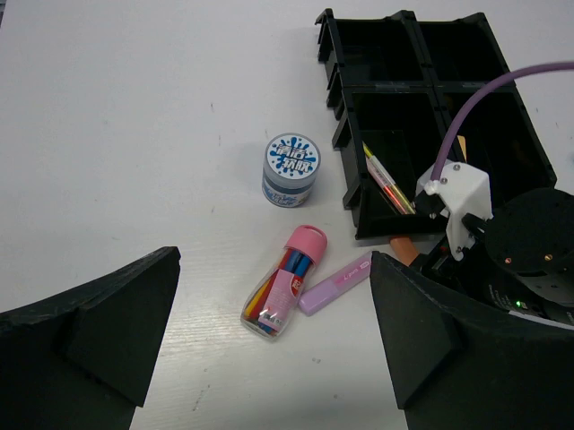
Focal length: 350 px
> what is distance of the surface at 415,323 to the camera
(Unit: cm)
I'd say 9.7 cm.
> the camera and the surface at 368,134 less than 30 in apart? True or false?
True
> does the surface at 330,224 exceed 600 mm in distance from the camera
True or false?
False
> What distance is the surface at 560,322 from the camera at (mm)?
Roughly 249 mm from the viewpoint.
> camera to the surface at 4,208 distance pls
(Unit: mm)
It's about 409 mm away.
